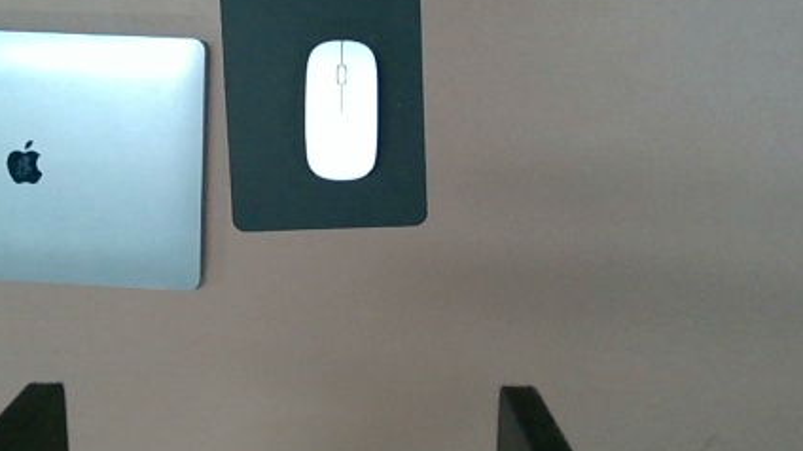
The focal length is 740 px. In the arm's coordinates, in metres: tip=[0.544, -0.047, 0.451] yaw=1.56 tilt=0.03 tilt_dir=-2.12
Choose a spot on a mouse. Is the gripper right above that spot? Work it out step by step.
Mouse: pixel (341, 71)
Where the gripper would land: (331, 182)
Offset right in the picture ≈ 0.010 m
Offset up in the picture ≈ 0.092 m
Picture right, in the arm's axes = (cos(yaw), sin(yaw)) = (cos(1.56), sin(1.56)) = (0.011, 1.000)
Picture up, in the arm's axes = (-sin(yaw), cos(yaw)) = (-1.000, 0.011)
Move = offset right × picture right + offset up × picture up = 0.010 × (0.011, 1.000) + 0.092 × (-1.000, 0.011) = (-0.092, 0.011) m
Target = tip + move = (0.544, -0.047) + (-0.092, 0.011) = (0.452, -0.036) m
Length of the move = √((-0.092)² + 0.011²) = 0.093 m
Lined up (within 0.02 m)? 0.093 ≥ 0.02, so no
